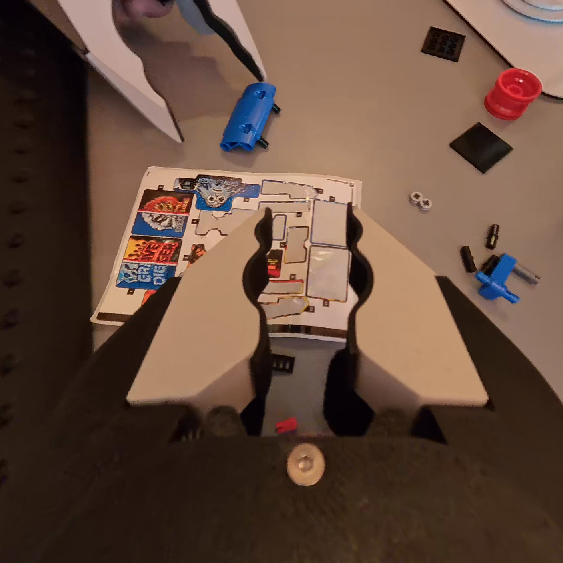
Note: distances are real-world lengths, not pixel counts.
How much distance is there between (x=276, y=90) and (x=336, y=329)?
6.83 inches

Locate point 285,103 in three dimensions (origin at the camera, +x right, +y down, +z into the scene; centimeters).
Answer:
(0.4, -13.6, 23.0)

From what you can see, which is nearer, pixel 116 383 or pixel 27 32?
pixel 116 383

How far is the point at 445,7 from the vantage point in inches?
9.92

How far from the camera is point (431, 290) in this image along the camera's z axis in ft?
0.280

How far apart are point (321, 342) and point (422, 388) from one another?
115 millimetres

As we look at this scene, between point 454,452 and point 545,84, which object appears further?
point 545,84

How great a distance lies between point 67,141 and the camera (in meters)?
0.215

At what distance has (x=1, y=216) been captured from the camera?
19.2 cm

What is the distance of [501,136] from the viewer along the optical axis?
8.25 inches

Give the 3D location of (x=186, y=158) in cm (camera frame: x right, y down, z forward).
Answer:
(-6.4, -8.7, 22.0)

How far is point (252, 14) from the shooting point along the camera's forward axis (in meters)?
0.261

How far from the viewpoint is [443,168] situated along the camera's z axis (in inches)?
8.08

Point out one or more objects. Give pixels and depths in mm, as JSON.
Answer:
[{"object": "sticker sheet", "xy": [175, 231], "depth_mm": 204}]

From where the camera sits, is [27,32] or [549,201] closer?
[549,201]

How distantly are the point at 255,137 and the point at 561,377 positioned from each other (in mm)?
226

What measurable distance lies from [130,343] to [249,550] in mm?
48

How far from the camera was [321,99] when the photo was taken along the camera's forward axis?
0.229 meters
